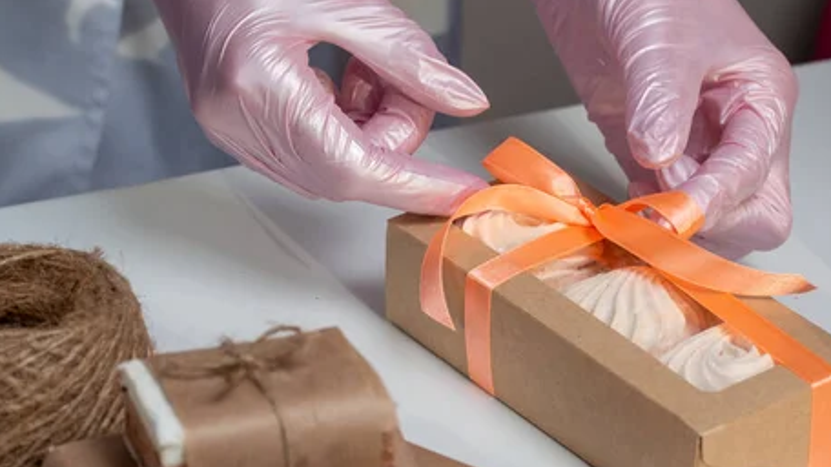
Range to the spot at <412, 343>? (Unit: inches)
Depth: 39.7in.
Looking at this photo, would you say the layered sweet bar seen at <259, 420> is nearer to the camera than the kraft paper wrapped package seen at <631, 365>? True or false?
True
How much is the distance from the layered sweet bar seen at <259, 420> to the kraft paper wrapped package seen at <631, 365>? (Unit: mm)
roughly 177mm
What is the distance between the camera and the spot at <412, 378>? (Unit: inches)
I'd say 38.6in.
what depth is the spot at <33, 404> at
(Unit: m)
About 0.838m from the camera.
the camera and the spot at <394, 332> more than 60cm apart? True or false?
True
